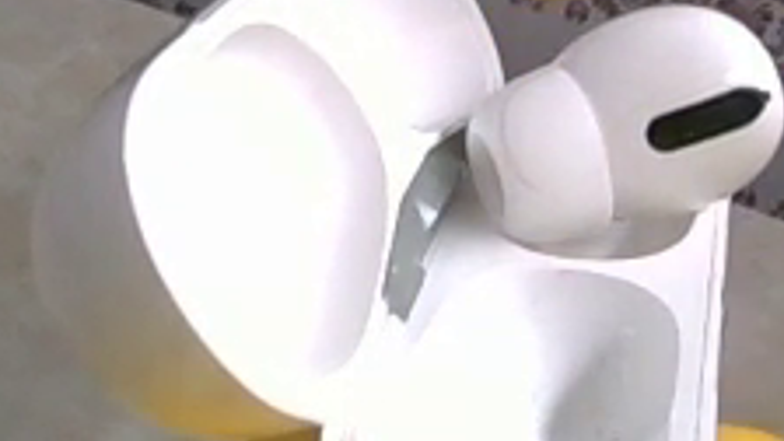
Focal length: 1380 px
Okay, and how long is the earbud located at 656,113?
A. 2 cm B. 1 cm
A.
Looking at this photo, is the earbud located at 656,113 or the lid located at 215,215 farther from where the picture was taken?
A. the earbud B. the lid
A.
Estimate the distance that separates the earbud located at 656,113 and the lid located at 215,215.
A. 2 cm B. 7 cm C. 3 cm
C.
